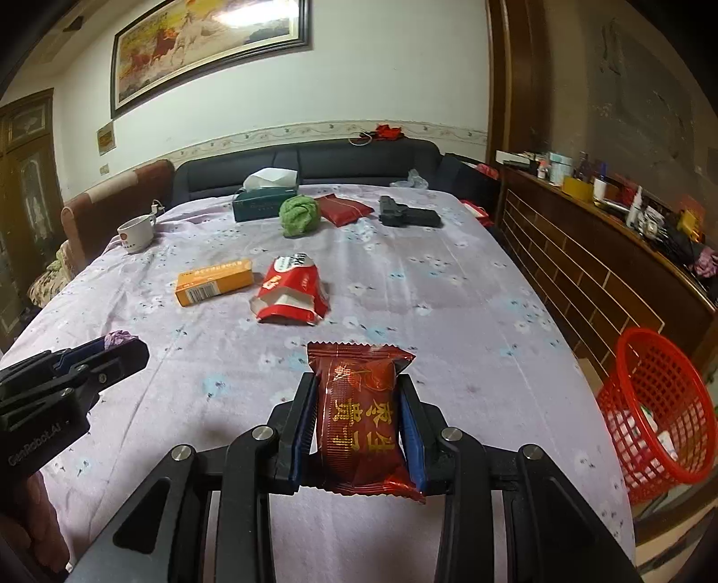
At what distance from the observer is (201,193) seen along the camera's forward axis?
149.0 cm

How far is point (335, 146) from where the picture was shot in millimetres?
1392

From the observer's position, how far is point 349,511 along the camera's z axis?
13.3 centimetres

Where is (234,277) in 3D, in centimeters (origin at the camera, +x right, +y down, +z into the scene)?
(-14.4, -3.9, 31.0)

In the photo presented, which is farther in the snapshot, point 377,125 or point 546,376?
point 377,125

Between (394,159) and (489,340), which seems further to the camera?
(394,159)

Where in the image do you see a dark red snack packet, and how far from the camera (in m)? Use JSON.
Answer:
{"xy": [359, 412], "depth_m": 0.092}

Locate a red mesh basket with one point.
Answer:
[660, 412]

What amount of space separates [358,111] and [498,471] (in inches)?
72.99

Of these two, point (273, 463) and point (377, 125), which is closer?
point (273, 463)

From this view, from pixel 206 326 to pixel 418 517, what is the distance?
0.874ft

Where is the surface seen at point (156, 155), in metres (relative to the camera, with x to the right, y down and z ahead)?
(-1.606, -1.258, 1.543)

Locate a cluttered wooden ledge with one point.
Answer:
(605, 233)

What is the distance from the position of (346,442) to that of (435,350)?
17.2cm

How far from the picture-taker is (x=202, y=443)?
0.535 feet

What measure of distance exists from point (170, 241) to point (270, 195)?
0.779 ft

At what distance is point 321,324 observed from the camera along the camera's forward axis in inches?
10.70

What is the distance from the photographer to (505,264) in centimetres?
37.1

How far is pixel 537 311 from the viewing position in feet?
0.90

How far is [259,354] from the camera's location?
23.9 cm
